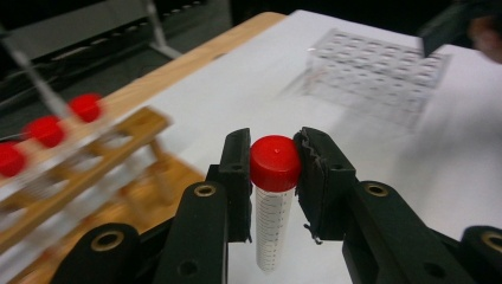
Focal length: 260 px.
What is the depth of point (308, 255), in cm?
23.1
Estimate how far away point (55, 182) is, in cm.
18.4
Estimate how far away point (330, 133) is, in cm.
33.4
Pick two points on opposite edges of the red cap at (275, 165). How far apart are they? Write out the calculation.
Physical span ≈ 2.2 cm
Opposite edges: (275, 135), (275, 191)
Apparent span = 191 - 135 = 56 px
